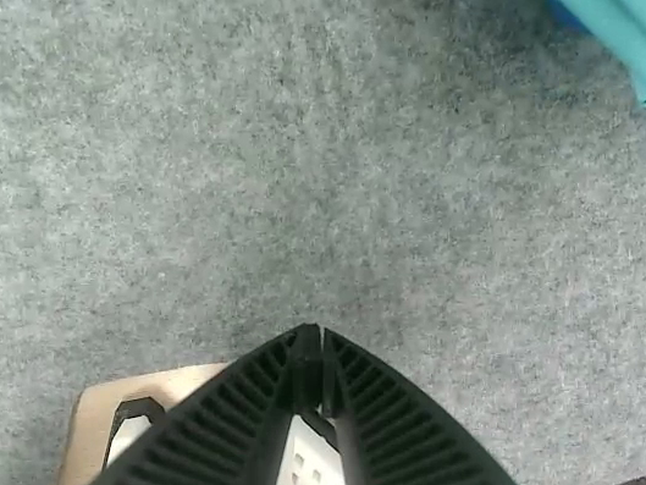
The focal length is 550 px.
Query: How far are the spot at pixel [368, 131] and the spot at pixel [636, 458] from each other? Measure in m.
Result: approx 0.189 metres
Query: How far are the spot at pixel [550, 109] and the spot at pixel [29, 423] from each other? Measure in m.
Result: approx 0.245 metres
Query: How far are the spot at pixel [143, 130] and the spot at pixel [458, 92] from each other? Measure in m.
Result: approx 0.114 metres
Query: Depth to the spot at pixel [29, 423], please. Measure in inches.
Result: Close to 9.5 inches.
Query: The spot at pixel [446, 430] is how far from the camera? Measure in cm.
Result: That's 9.5 centimetres.
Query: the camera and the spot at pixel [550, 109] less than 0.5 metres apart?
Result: Yes.
